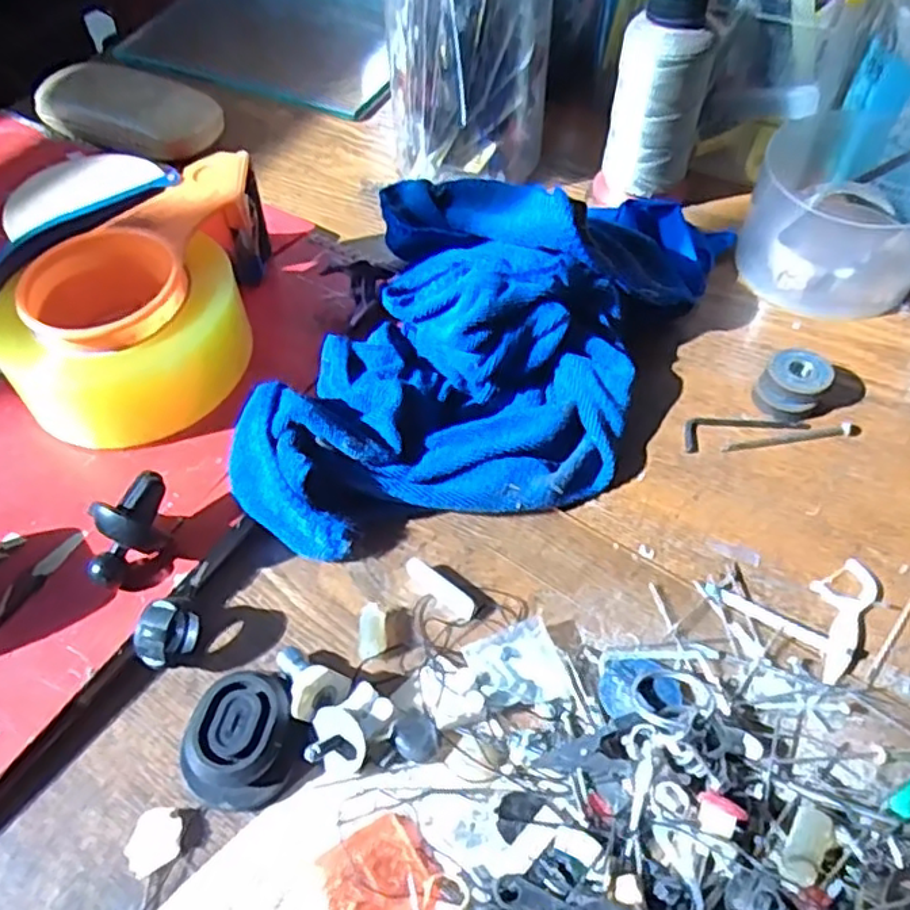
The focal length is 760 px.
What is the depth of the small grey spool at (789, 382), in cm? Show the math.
Edges: (755, 382), (834, 382)
Actual size ≈ 3.9 cm
Size in pixels = 834 - 755 = 79 px
Depth = focal length * actual size / size in pixels = 760 * 3.9 / 79 = 37.5 cm
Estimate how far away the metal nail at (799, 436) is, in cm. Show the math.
Edges: (724, 447), (861, 430)
Actual size ≈ 6.6 cm
Size in pixels = sqrt((861 - 724)^2 + (447 - 430)^2) = 138 px
Depth = focal length * actual size / size in pixels = 760 * 6.6 / 138 = 36.3 cm
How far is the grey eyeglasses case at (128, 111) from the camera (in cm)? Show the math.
Edges: (37, 86), (221, 135)
Actual size ≈ 14.0 cm
Size in pixels = sqrt((221 - 37)^2 + (135 - 86)^2) = 190 px
Depth = focal length * actual size / size in pixels = 760 * 14.0 / 190 = 56.0 cm
